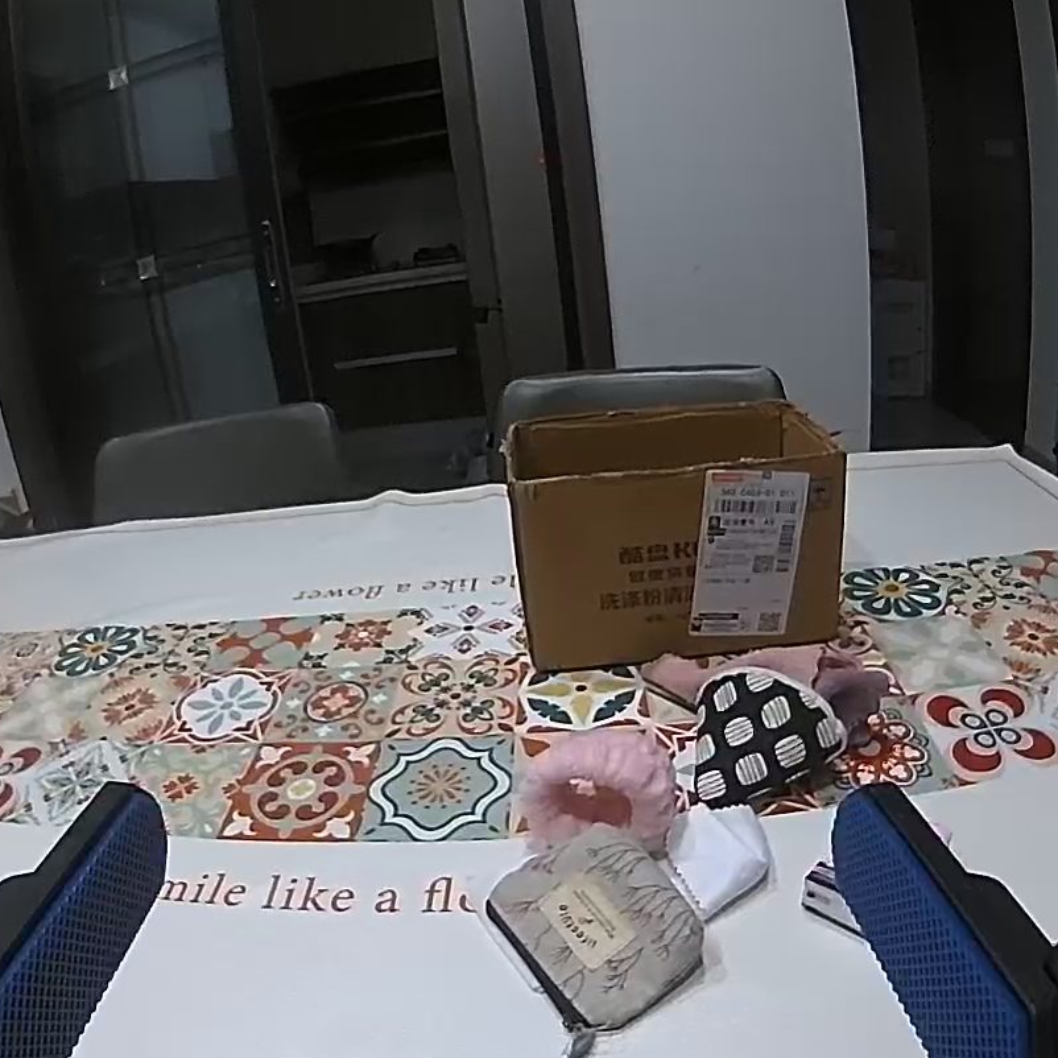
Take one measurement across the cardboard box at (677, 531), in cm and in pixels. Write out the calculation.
Actual size ≈ 22.9 cm
Edge pixels: (516, 547), (843, 516)
Size in pixels = √((843 − 516)² + (547 − 516)²) = 328 px
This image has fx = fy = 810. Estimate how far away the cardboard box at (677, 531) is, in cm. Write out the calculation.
Distance = focal length × actual size / size in pixels = 810 × 22.9 / 328 = 56.6 cm
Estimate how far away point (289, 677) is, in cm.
62.8
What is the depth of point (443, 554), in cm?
81.2
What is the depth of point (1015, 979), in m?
0.06
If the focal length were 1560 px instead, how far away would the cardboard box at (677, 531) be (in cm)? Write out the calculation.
Distance = focal length × actual size / size in pixels = 1560 × 22.9 / 328 = 108.9 cm
